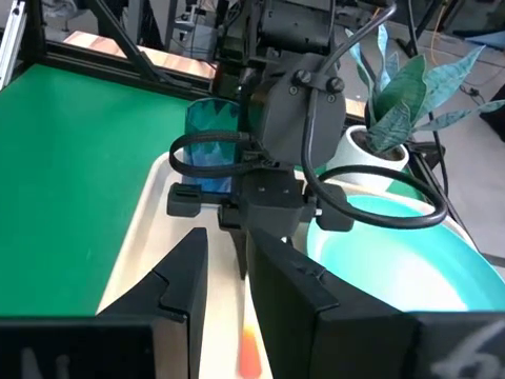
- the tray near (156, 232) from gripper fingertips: 12.2 in
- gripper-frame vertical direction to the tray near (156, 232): down
